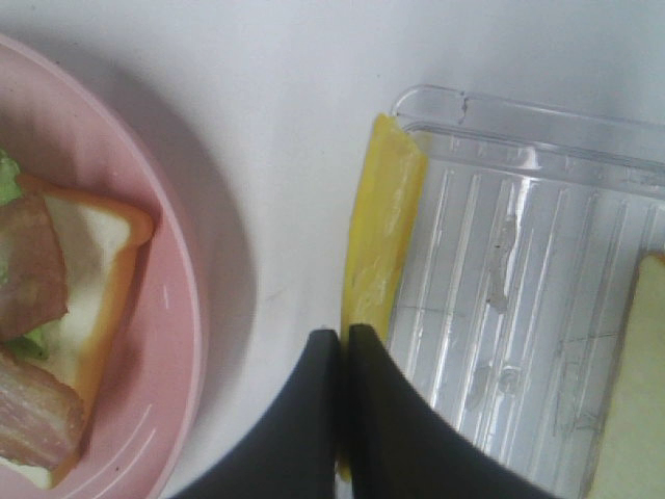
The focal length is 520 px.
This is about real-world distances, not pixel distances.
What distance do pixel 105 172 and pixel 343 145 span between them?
88 millimetres

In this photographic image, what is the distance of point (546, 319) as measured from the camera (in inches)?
7.97

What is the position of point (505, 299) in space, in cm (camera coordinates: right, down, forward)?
(6.7, 2.7, 20.2)

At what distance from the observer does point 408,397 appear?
0.086 metres

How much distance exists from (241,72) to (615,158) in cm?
13.9

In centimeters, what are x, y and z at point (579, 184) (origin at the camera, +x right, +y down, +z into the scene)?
(9.3, -1.7, 19.6)

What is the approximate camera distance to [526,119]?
18.3 cm

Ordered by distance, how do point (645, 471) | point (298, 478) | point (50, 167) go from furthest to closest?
point (50, 167), point (645, 471), point (298, 478)

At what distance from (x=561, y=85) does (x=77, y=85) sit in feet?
0.541

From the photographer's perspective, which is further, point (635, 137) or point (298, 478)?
point (635, 137)

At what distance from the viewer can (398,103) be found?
0.192m

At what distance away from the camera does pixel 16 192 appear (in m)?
0.173

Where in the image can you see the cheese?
(384, 217)

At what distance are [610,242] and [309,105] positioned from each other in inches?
4.93

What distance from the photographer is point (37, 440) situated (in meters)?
0.183

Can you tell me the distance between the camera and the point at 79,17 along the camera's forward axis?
193mm

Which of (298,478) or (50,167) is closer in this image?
(298,478)

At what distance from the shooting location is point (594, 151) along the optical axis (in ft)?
0.617
